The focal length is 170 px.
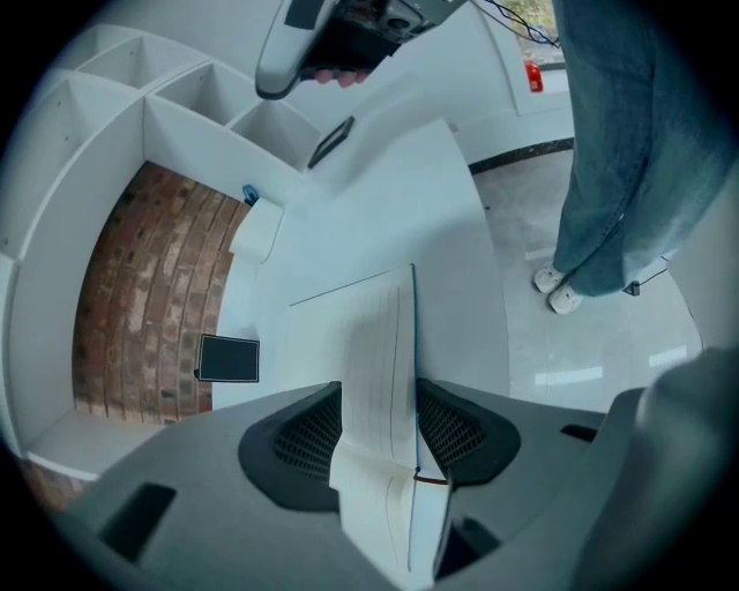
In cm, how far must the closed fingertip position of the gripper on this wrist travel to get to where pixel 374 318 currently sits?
5.5

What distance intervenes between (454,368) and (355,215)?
0.20 m

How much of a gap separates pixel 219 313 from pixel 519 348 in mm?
1092

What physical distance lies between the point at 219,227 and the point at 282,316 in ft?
1.59

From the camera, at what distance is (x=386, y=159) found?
0.678 ft

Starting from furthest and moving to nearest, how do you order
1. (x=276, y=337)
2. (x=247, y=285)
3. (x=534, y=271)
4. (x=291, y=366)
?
(x=534, y=271), (x=247, y=285), (x=276, y=337), (x=291, y=366)

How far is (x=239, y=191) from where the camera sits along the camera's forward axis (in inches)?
15.88

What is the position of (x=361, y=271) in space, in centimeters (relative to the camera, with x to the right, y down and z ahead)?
(-1.4, -2.6, 17.9)

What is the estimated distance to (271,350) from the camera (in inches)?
11.04

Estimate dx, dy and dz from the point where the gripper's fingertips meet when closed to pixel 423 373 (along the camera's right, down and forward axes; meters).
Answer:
(0.026, 0.001, 0.006)

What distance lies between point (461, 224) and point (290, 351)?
256 millimetres

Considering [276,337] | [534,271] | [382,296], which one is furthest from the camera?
[534,271]

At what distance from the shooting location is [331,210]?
0.26 meters

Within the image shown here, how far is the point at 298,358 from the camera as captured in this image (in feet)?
0.70

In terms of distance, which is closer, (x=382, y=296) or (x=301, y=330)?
(x=382, y=296)

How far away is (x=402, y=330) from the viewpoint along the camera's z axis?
0.13 meters

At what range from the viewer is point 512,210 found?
0.73 metres

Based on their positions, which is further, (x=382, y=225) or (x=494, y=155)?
(x=494, y=155)

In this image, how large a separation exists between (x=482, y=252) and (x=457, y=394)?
9.3 cm

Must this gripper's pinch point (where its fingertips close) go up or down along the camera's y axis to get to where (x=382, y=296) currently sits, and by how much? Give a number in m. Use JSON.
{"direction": "up", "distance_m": 0.054}

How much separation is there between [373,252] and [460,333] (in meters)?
0.11

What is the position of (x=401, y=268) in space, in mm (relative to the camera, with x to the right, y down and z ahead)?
(22, -25, 148)

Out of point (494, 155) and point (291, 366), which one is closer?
point (291, 366)

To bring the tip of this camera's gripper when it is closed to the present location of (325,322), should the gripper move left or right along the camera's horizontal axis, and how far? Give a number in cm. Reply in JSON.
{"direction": "left", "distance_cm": 6.6}

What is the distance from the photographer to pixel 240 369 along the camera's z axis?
0.27 meters

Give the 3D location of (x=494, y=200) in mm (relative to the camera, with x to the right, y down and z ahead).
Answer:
(670, -545, 797)

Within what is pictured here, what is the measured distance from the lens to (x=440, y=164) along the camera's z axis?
0.487 feet
